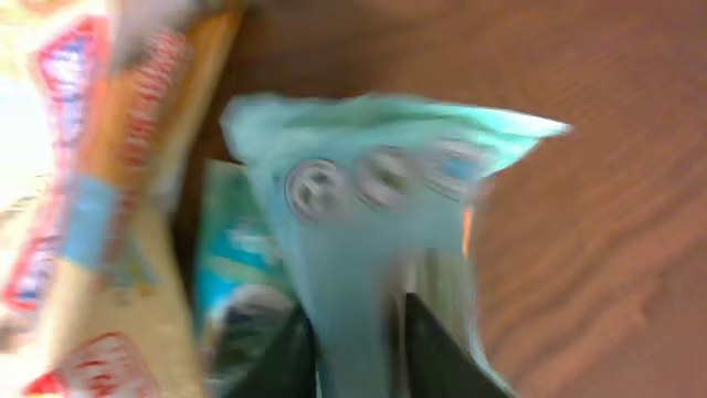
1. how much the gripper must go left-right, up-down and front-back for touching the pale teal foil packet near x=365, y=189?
0.5 cm right, then 1.7 cm up, then 5.4 cm forward
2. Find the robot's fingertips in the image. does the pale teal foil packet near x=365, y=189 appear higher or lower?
higher
